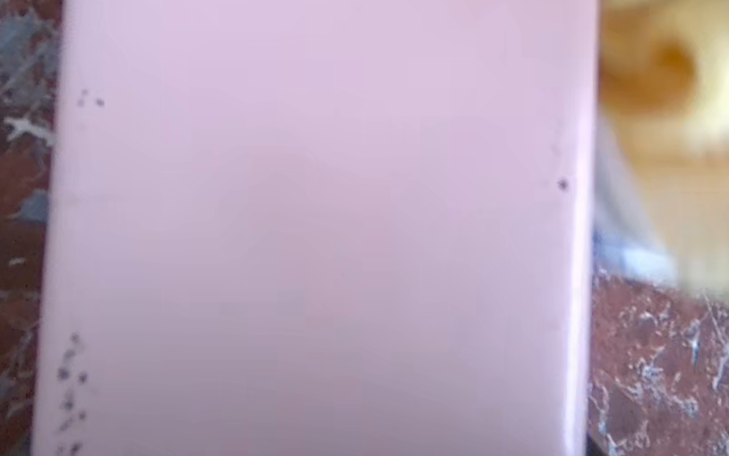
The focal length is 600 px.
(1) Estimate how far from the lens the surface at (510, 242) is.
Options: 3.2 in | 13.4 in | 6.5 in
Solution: 3.2 in
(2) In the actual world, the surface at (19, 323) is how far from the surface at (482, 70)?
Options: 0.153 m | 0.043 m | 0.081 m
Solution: 0.081 m
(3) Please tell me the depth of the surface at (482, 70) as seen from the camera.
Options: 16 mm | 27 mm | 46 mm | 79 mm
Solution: 79 mm
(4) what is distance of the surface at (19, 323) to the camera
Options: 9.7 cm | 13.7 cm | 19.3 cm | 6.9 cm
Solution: 9.7 cm
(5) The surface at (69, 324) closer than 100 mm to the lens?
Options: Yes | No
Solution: Yes
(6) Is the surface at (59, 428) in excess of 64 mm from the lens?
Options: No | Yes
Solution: Yes
